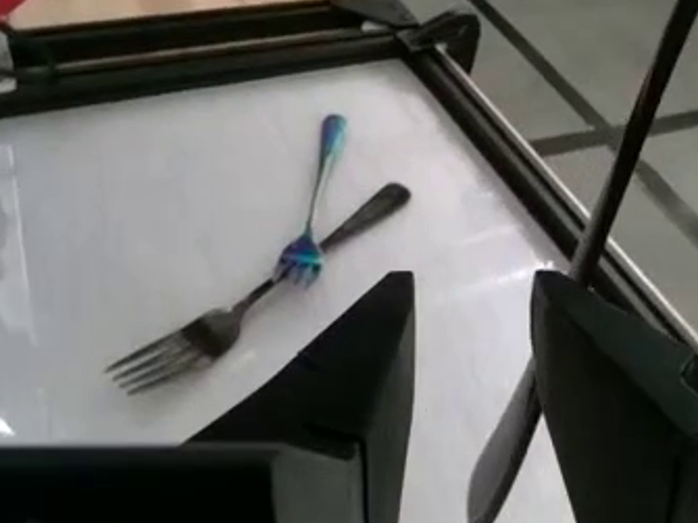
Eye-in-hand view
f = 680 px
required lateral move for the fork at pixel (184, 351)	left
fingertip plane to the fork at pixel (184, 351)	18.4 centimeters
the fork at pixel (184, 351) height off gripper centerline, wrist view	13.1 centimeters down
